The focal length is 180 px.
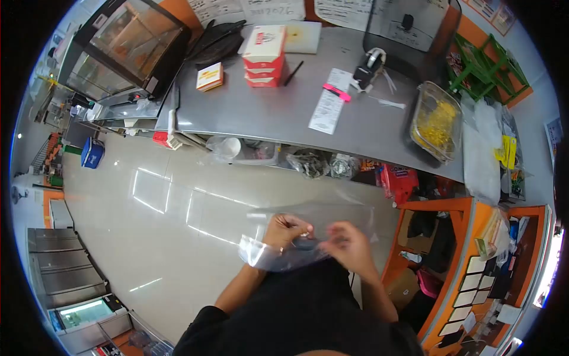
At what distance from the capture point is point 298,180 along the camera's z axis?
49.76 inches

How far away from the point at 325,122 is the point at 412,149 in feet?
1.191

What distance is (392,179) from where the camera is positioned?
107.5 centimetres

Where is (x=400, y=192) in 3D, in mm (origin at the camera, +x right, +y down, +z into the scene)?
(759, 64, 1092)

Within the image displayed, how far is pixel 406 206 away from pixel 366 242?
0.935 m

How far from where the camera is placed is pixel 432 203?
3.476 ft

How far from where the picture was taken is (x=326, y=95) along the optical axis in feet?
1.874

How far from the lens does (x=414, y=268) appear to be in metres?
1.026

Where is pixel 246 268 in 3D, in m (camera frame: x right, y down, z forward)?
(-0.099, 0.190, 0.368)

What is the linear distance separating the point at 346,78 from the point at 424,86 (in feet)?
1.094

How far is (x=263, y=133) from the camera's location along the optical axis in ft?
3.547

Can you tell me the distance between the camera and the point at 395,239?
109.3cm

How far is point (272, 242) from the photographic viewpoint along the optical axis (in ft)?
1.236

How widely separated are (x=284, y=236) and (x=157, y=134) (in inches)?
64.73

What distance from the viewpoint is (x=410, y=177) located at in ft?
3.408

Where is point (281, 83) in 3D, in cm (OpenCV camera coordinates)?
(-3.3, -36.3, 59.2)

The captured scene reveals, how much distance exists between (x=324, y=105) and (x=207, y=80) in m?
0.467
